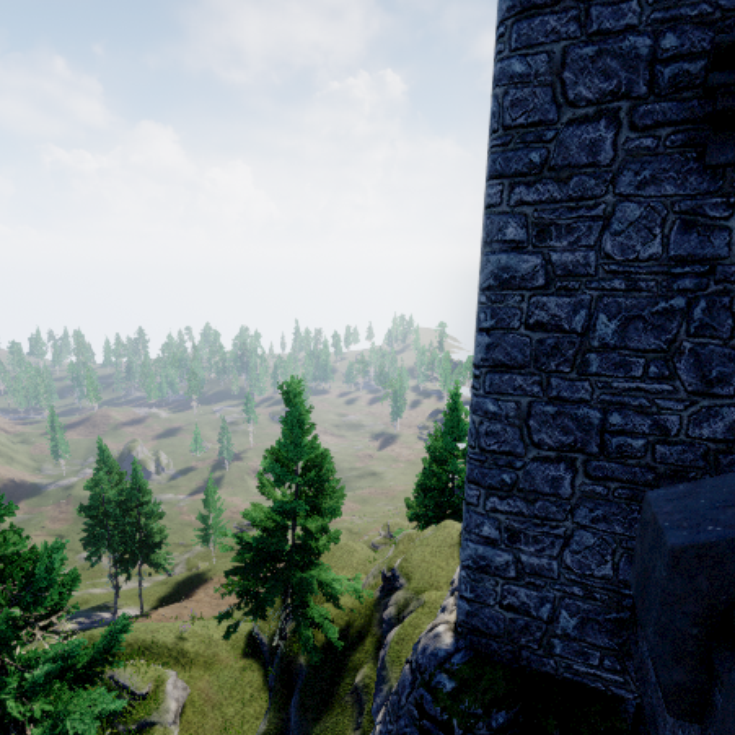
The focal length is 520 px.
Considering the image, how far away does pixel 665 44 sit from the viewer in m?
7.35

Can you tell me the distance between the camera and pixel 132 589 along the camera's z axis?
167ft

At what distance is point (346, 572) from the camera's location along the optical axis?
23.3 metres

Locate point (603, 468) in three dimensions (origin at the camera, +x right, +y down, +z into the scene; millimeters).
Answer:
(3656, 1620, 8216)

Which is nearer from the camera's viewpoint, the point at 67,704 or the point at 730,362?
the point at 730,362

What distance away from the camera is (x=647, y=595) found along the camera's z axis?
5.18 meters

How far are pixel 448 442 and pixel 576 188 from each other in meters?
25.2

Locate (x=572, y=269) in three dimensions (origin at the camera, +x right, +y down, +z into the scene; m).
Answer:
(3.00, -1.38, 8.07)

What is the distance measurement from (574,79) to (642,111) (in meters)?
1.02

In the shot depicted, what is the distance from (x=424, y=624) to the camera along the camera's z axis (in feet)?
46.9

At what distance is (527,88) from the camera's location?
8025 millimetres

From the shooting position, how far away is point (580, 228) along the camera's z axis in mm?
7962

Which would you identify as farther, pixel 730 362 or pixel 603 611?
pixel 603 611

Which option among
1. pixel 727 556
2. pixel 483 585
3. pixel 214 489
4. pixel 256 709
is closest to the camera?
pixel 727 556

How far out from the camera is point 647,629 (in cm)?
501

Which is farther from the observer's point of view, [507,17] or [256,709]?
[256,709]

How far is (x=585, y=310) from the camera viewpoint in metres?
8.06

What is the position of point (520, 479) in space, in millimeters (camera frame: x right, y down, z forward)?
(2546, 1928, 8738)

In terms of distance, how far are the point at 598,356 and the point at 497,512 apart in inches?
120

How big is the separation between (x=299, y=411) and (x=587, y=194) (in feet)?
33.7

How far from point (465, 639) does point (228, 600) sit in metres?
39.4

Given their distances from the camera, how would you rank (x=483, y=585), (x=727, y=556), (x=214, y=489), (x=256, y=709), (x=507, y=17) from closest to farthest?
1. (x=727, y=556)
2. (x=507, y=17)
3. (x=483, y=585)
4. (x=256, y=709)
5. (x=214, y=489)

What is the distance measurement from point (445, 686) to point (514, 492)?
12.5ft
